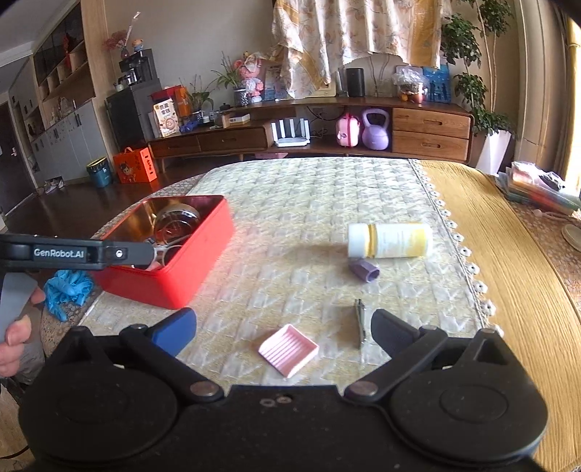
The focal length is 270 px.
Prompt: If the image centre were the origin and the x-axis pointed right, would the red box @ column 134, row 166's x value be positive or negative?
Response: negative

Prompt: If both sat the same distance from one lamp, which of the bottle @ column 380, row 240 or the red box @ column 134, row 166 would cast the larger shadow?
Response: the red box

